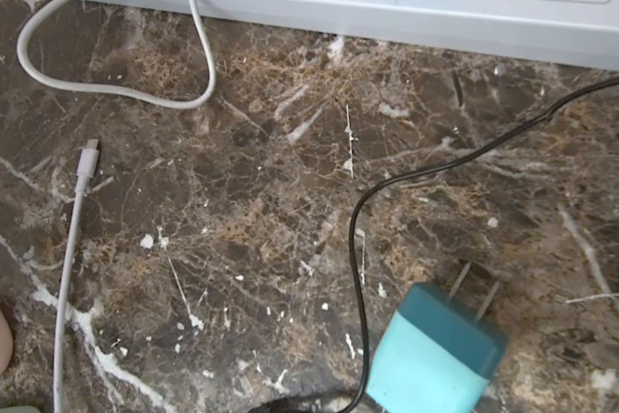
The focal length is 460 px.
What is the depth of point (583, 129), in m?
0.187
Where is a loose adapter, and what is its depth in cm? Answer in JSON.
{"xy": [442, 362], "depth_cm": 16.6}
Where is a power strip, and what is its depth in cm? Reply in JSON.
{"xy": [435, 5], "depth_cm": 18.4}
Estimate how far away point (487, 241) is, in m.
0.194
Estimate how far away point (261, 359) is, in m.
0.224
